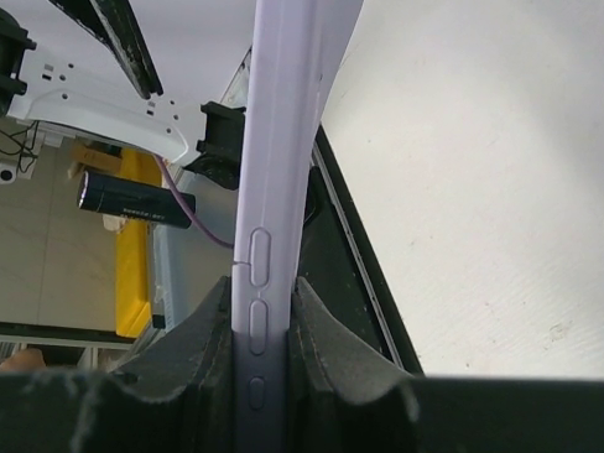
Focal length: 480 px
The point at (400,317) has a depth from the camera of 0.439 m.
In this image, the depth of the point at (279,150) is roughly 0.092 m.
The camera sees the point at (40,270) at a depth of 2.529 m.
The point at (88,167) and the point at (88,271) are 0.695 m apart.
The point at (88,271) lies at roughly 2.675 m from the camera.
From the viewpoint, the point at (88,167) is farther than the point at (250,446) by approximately 2.847 m.
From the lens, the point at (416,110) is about 0.468 m away.
